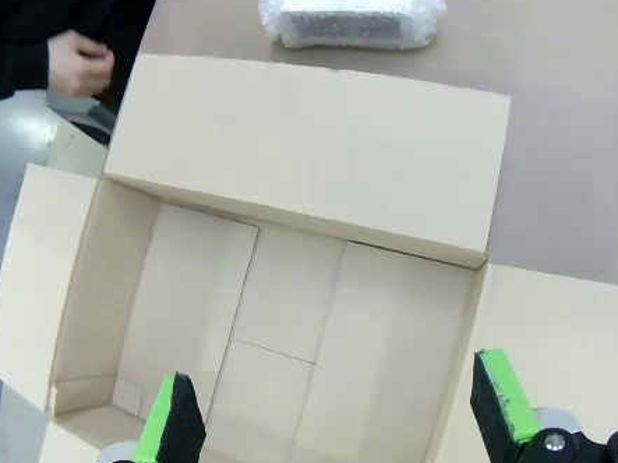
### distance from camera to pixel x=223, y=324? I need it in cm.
50cm or so.

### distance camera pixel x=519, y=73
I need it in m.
About 0.46m from the camera.

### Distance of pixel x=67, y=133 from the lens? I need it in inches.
I'd say 69in.

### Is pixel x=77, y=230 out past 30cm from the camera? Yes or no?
Yes.

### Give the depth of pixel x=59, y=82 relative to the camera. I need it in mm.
I'd estimate 637mm.

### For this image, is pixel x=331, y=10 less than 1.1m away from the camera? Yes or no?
Yes.

